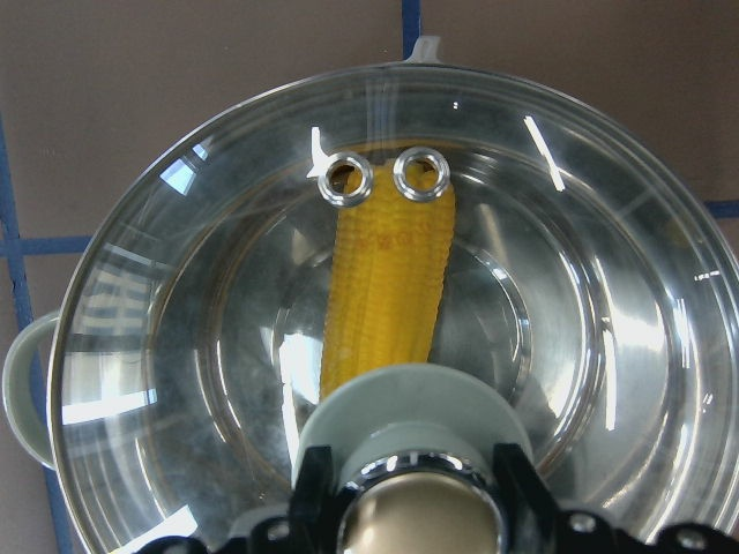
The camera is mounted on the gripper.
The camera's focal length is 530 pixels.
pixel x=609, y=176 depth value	19.1cm
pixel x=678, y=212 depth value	18.4cm
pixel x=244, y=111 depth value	16.9cm
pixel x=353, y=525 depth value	12.8cm
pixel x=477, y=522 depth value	12.8cm
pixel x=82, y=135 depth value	30.3cm
